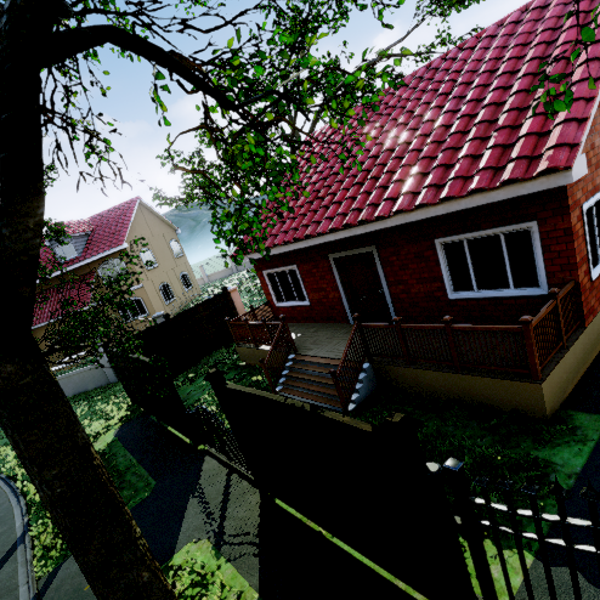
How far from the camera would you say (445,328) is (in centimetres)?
720

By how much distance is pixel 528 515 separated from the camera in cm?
293

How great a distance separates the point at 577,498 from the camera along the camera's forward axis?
4962 mm

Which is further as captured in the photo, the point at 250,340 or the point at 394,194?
the point at 250,340

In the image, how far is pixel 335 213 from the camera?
1058 cm

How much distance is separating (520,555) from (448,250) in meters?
6.59

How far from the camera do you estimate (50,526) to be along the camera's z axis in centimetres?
835

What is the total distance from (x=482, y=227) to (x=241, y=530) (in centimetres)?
728

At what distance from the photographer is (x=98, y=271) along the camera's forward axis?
2795 cm

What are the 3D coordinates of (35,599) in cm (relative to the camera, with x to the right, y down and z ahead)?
(-485, 549, 638)

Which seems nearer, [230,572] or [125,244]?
[230,572]

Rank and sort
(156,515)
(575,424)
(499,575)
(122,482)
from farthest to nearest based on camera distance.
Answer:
(122,482)
(156,515)
(575,424)
(499,575)

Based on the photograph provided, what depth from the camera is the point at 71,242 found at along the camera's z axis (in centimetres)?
2755

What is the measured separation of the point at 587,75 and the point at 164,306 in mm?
28012

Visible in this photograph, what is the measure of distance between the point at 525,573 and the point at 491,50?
1083 cm

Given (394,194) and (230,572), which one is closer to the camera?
(230,572)

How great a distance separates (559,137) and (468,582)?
6.41 metres

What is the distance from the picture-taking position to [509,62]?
9.04 meters

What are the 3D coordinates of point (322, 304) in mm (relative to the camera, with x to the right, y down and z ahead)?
(684, 195, 12643)

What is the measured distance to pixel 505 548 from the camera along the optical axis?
4653 millimetres

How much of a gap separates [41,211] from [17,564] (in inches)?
362

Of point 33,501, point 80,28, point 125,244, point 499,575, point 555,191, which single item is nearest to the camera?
point 80,28

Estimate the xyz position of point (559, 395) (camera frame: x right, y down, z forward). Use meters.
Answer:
(4.32, 1.63, 6.63)
